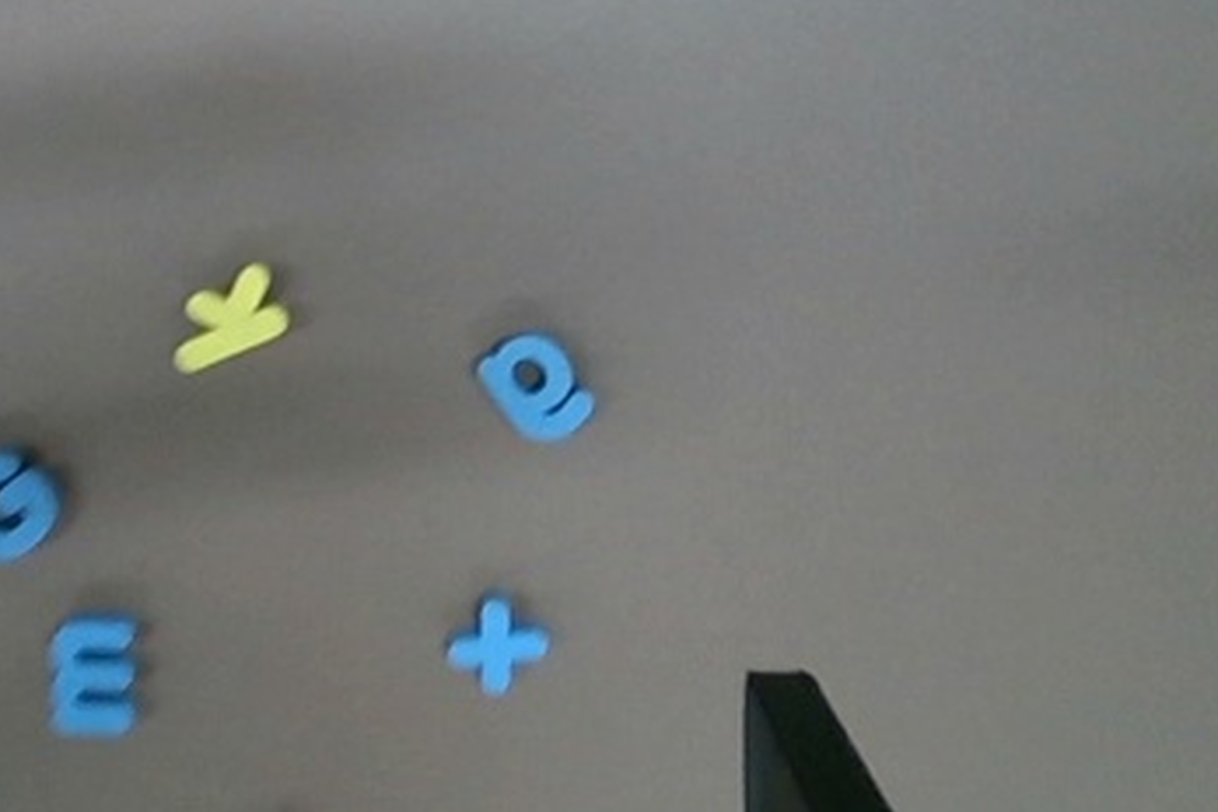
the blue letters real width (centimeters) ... 2.7
